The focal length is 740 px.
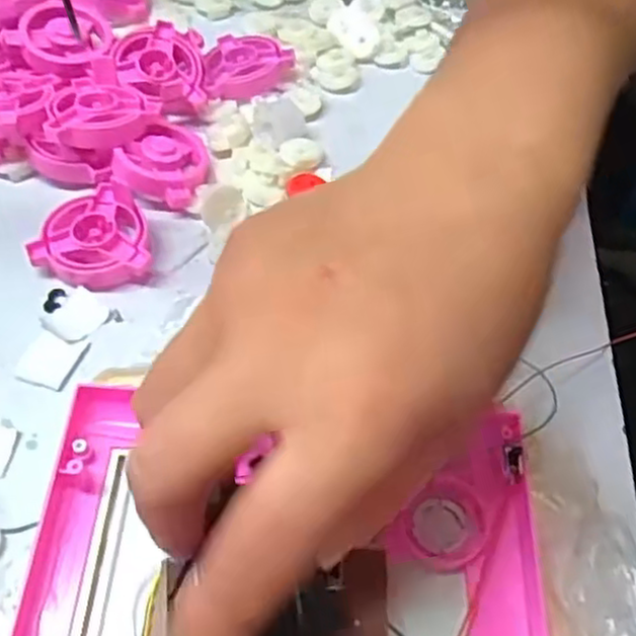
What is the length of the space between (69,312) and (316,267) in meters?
0.198

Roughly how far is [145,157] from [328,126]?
0.108 metres

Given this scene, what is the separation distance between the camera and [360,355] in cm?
16.1

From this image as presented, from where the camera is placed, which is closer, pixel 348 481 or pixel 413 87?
pixel 348 481

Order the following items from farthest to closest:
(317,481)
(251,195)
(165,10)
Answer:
(165,10), (251,195), (317,481)

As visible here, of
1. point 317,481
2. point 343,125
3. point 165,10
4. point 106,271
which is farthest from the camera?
point 165,10

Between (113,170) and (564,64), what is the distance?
8.87 inches

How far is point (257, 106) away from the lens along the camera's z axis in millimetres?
405

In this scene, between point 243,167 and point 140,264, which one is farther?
point 243,167

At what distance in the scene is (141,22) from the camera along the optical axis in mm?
447

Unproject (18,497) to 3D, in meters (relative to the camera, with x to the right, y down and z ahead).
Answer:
(-0.116, 0.069, 0.289)

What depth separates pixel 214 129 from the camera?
401 mm

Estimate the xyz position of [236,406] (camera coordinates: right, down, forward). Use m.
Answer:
(-0.019, 0.020, 0.169)

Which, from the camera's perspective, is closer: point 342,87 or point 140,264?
point 140,264

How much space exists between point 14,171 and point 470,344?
0.294 m

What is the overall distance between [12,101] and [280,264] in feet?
0.830

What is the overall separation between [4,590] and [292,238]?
18.1cm

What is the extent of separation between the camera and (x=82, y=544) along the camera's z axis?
249 mm

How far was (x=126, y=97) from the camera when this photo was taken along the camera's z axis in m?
0.373

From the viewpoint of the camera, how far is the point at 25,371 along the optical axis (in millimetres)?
319

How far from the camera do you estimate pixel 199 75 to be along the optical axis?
0.405m

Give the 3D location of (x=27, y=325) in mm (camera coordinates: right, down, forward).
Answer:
(-129, 3, 332)

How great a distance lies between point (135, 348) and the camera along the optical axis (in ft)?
1.059
